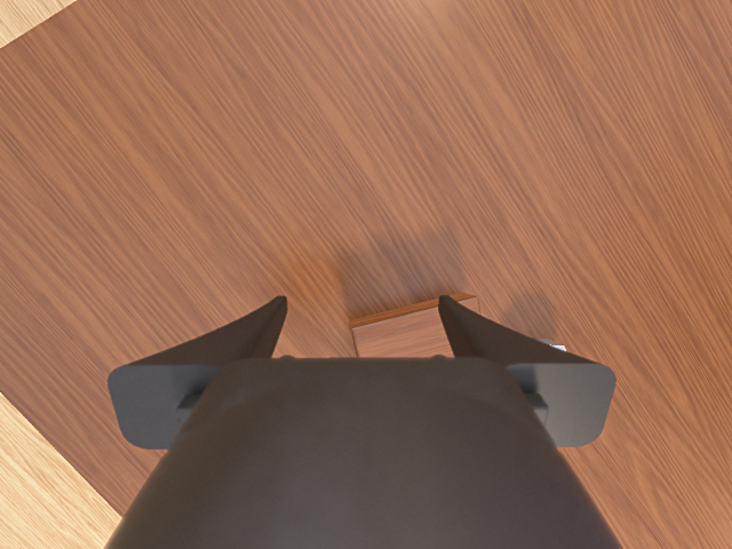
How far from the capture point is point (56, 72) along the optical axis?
8.76 inches

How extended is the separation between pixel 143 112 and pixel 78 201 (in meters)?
0.07

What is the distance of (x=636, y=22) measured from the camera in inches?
10.86

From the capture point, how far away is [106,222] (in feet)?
0.76

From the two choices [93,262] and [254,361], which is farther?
[93,262]

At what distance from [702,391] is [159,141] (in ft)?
1.52

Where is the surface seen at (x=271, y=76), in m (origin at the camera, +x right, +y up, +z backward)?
(-0.062, 0.131, -0.241)

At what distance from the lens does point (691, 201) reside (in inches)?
11.59

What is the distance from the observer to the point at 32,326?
23.1cm

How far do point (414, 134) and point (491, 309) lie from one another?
0.459 ft

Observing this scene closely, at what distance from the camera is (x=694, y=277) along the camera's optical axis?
0.985ft

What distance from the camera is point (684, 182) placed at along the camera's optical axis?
11.50 inches

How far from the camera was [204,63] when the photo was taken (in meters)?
0.23

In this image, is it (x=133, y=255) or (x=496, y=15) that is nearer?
(x=133, y=255)

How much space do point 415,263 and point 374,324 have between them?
0.06m

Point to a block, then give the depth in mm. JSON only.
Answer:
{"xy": [406, 331], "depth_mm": 239}

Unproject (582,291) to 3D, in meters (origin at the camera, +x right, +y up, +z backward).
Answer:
(0.169, -0.013, -0.286)

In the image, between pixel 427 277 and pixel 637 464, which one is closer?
pixel 427 277
